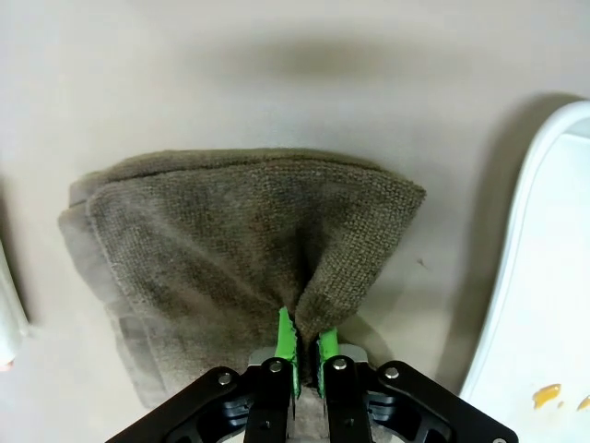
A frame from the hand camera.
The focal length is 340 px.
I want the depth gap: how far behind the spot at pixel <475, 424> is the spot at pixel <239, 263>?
2.9 inches

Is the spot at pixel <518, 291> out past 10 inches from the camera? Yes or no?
no

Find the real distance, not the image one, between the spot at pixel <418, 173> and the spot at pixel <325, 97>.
2.0 inches

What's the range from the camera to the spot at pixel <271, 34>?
4.9 inches

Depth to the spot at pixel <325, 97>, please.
5.1 inches

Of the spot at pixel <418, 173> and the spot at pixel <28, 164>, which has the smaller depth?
the spot at pixel <418, 173>

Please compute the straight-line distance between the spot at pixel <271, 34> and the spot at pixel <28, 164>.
6.8 inches

